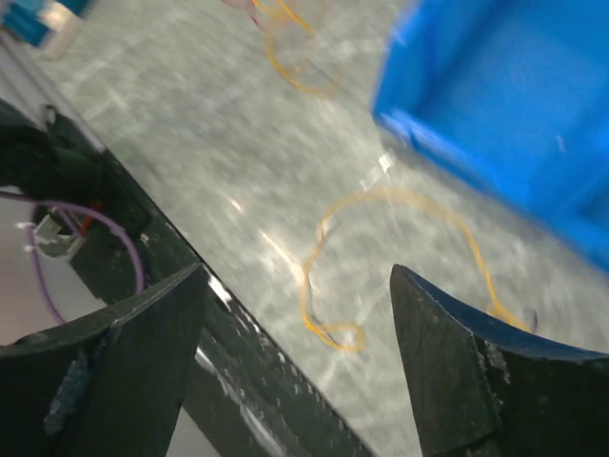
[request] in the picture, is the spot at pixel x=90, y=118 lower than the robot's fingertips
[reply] No.
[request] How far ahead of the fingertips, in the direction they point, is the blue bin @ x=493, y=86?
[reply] 23.3 centimetres ahead.
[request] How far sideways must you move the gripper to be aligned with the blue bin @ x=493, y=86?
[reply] 16.8 centimetres to the right or so.
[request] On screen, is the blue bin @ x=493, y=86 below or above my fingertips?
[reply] The blue bin @ x=493, y=86 appears above the fingertips in the frame.
